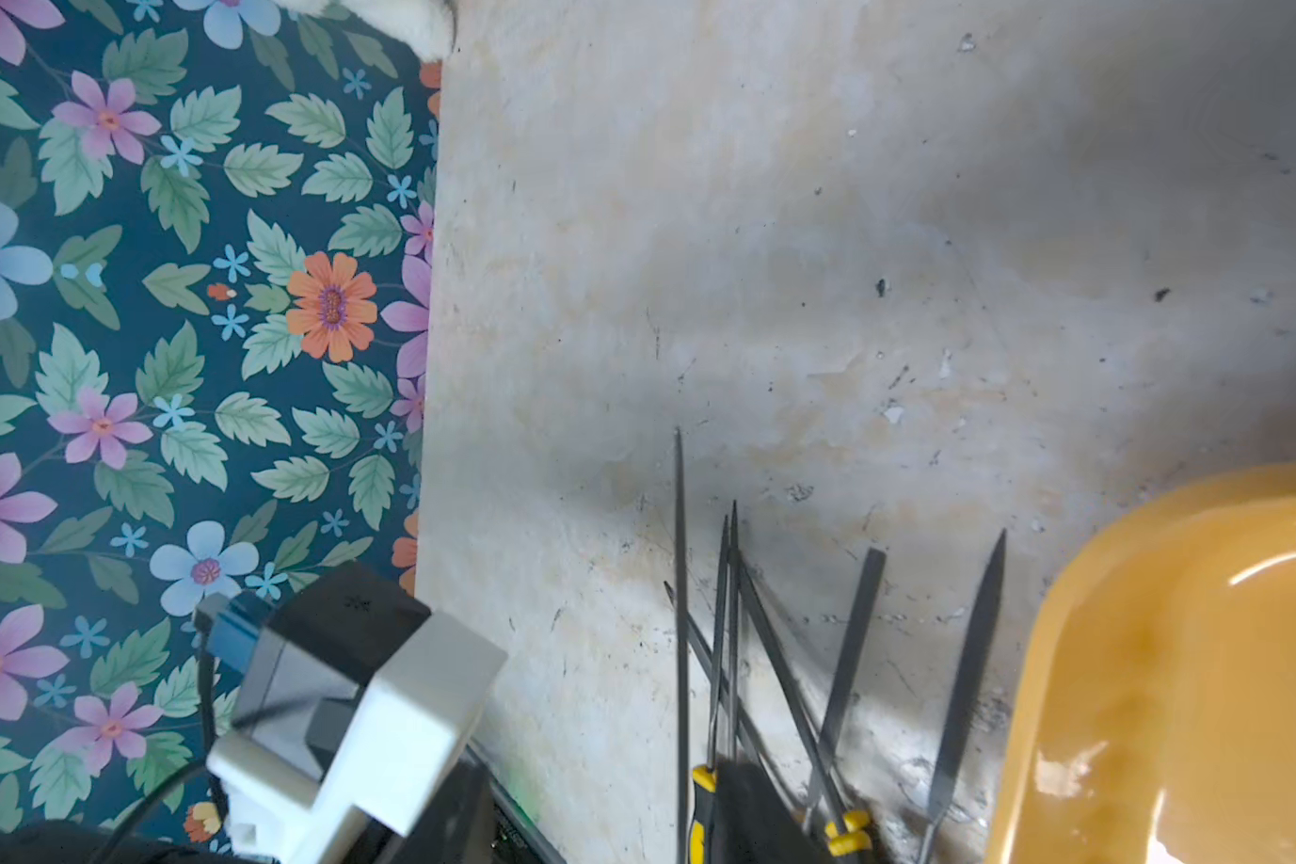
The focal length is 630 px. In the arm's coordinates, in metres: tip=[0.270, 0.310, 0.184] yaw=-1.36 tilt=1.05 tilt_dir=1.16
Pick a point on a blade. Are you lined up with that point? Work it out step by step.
Blade: pixel (986, 604)
Where the gripper would land if lowered vertically: (1058, 643)
Offset right in the picture: about -0.020 m
Offset up in the picture: about 0.007 m
Picture right, in the arm's axes = (cos(yaw), sin(yaw)) = (cos(-1.36), sin(-1.36)) = (0.209, -0.978)
Picture up, in the arm's axes = (-sin(yaw), cos(yaw)) = (0.978, 0.209)
Move = offset right * picture right + offset up * picture up = -0.020 * (0.209, -0.978) + 0.007 * (0.978, 0.209) = (0.003, 0.021) m
Target = tip + move = (0.270, 0.310) + (0.003, 0.021) = (0.273, 0.331) m
Length of the move = sqrt(0.003^2 + 0.021^2) = 0.021 m
Lined up (within 0.02 m)? 0.021 >= 0.02, so no
